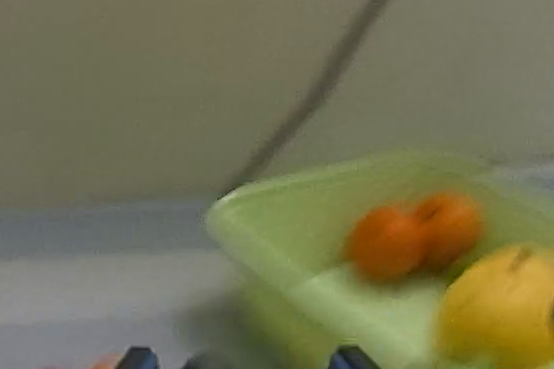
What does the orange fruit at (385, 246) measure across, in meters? The estimated width of the orange fruit at (385, 246) is 0.039 m.
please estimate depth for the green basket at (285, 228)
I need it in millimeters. Relative to the camera, the green basket at (285, 228) sits at a depth of 372 mm.
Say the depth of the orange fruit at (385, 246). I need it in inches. In this image, the depth of the orange fruit at (385, 246) is roughly 14.6 in.
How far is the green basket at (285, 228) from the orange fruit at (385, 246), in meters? Measured in 3D, the distance from the green basket at (285, 228) to the orange fruit at (385, 246) is 0.051 m.
